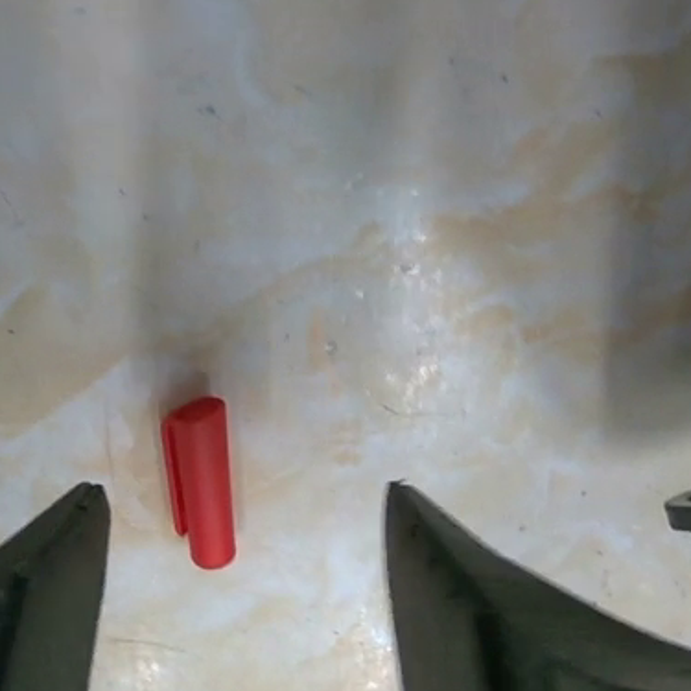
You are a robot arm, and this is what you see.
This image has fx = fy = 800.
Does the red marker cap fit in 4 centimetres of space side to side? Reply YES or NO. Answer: YES
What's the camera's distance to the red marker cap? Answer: 17 centimetres
